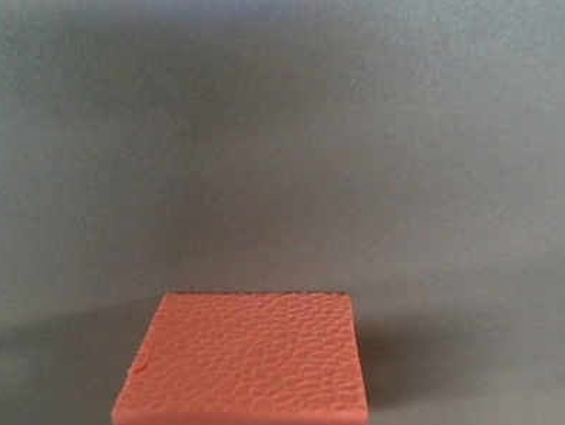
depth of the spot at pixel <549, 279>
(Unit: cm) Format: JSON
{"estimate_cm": 17.7}
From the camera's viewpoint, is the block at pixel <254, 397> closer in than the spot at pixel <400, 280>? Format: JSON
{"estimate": true}
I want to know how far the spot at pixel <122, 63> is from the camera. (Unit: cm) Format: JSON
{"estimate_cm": 16.0}
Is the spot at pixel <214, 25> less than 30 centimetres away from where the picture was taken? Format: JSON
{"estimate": true}
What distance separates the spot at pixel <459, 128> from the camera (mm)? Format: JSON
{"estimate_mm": 162}
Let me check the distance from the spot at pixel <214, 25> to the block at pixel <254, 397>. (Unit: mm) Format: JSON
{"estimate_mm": 99}
